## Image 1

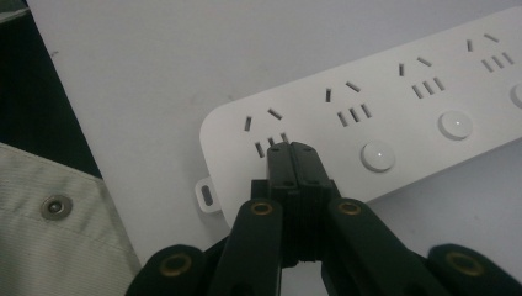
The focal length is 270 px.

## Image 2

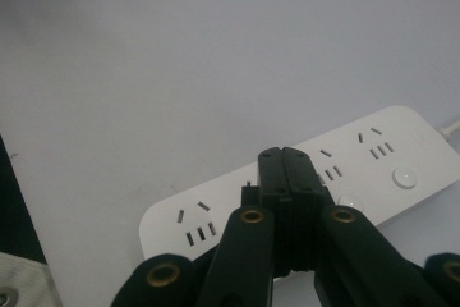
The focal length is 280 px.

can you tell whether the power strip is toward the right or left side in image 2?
Right.

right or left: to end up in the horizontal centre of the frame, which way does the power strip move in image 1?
Left.

